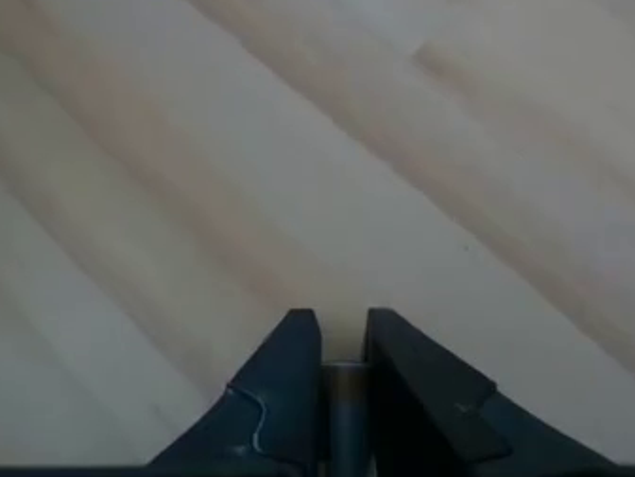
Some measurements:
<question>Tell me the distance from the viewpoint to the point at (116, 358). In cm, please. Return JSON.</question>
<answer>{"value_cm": 9}</answer>
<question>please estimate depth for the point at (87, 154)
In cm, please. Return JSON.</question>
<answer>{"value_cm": 10}</answer>
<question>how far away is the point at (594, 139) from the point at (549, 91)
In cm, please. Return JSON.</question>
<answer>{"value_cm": 1}</answer>
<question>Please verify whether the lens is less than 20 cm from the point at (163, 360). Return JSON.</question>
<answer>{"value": true}</answer>
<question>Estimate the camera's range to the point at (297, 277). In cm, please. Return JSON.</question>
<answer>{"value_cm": 10}</answer>
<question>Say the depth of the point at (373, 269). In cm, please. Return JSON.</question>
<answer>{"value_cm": 10}</answer>
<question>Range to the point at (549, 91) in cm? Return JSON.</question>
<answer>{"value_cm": 11}</answer>
